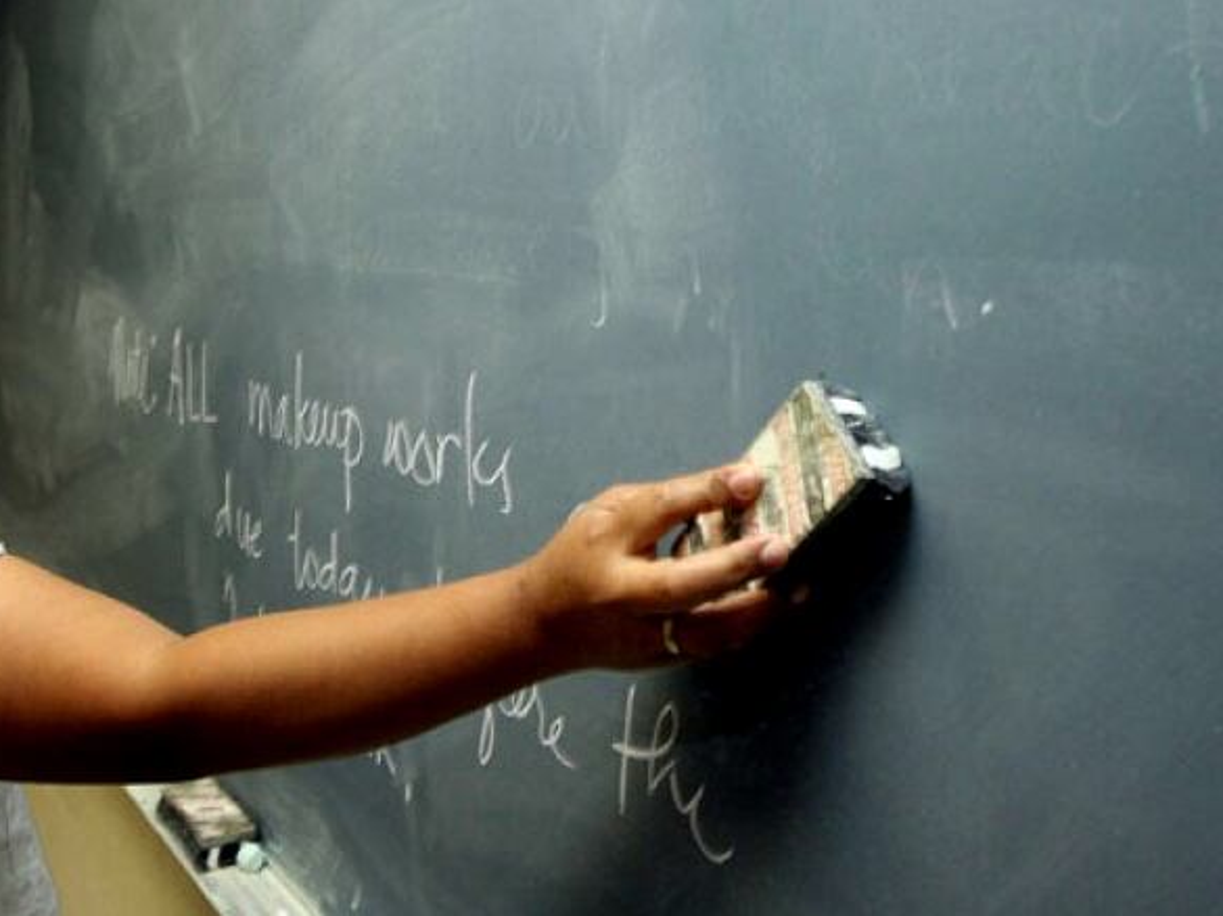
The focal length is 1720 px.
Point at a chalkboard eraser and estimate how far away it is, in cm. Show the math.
Pixel: (812, 479)
Endpoints: (680, 555), (877, 421)
Size in pixels = √((877 - 680)² + (555 - 421)²) = 238 px
Actual size ≈ 10.5 cm
Depth = focal length · actual size / size in pixels = 1720 · 10.5 / 238 = 75.9 cm
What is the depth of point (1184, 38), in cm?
65.8
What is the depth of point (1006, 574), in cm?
72.8
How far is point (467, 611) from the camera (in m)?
0.809
